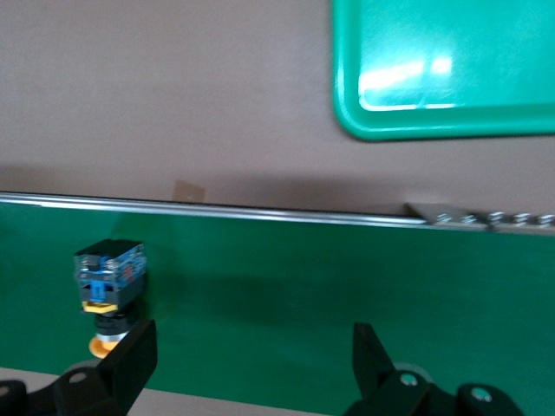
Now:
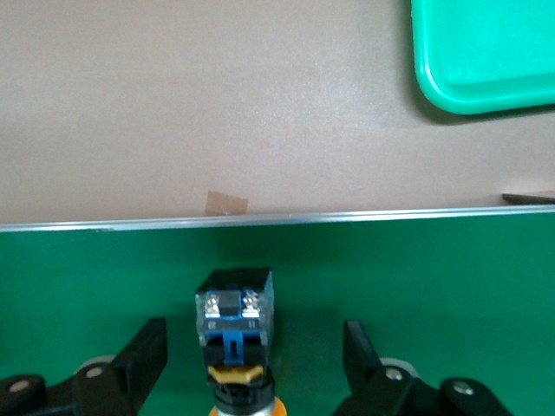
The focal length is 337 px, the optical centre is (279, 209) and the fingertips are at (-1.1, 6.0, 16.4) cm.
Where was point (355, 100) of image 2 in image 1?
[291, 117]
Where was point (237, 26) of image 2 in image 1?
[203, 48]
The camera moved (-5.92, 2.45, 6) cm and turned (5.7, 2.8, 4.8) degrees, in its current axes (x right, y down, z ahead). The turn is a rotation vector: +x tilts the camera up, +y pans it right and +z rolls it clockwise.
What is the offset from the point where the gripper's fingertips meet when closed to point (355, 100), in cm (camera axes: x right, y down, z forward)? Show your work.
In image 1: (291, 117)
Lens distortion: small
Corrected for the turn = (291, 117) rotated by (-5.7, -2.8, -4.8) degrees = (268, 152)
Disparity in x = 268 - 355 = -87 px
Pixels from centre = 268 - 279 = -11 px
Depth = (focal length · move right - pixels from centre · move ahead) / disparity = (337 · (-5.92) - (-11) · 6) / (-87) = (-1995.04 - (-66)) / (-87) = -1929.04 / (-87) = 22.2 cm
Right of the camera = (x - centre x) · depth / focal length = (355 - 279) · 22.2 / 337 = 5.0 cm
Down from the camera = (y - centre y) · depth / focal length = (100 - 209) · 22.2 / 337 = -7.2 cm
Offset = (right, down, depth) - fingertips = (5.0, -7.2, 22.2) - (-1.1, 6.0, 16.4) = (6.1, -13.2, 5.8) cm
Is that point where the fingertips would close? no
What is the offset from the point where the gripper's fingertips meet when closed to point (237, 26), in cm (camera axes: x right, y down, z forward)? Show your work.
In image 1: (203, 48)
Lens distortion: small
Corrected for the turn = (203, 48) rotated by (-5.7, -2.8, -4.8) degrees = (177, 93)
Disparity in y = 93 - 26 = 67 px
Pixels from centre = 93 - 209 = -116 px
Depth = (focal length · move down - pixels from centre · move ahead) / disparity = (337 · 2.45 - (-116) · 6) / 67 = (825.65 - (-696)) / 67 = 1521.65 / 67 = 22.7 cm
Right of the camera ≈ -2.9 cm
Down from the camera ≈ -12.5 cm
Offset = (right, down, depth) - fingertips = (-2.9, -12.5, 22.7) - (-1.1, 6.0, 16.4) = (-1.8, -18.5, 6.3) cm
Is that point where the fingertips would close? no
